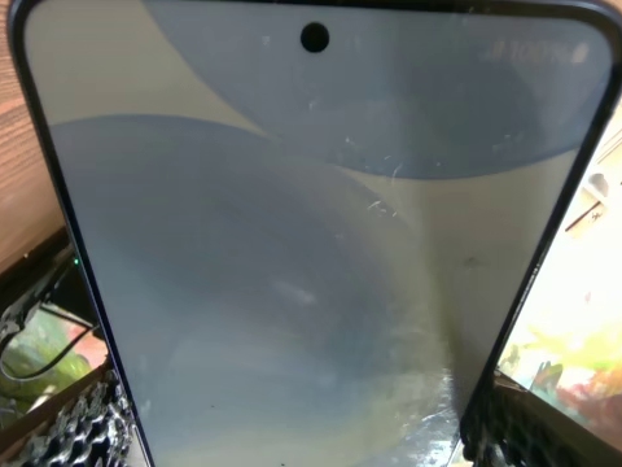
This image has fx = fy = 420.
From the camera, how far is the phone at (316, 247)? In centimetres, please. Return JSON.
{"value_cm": 7.0}
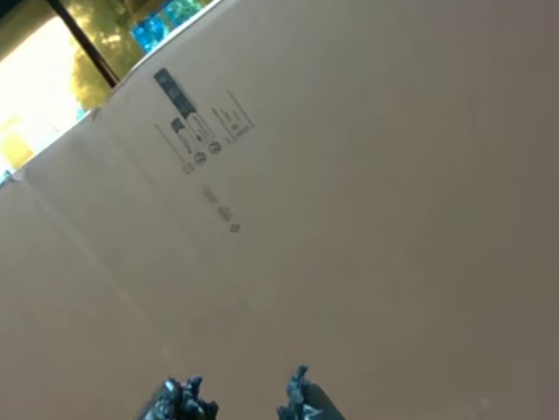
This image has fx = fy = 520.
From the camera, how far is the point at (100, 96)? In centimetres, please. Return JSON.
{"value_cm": 260.8}
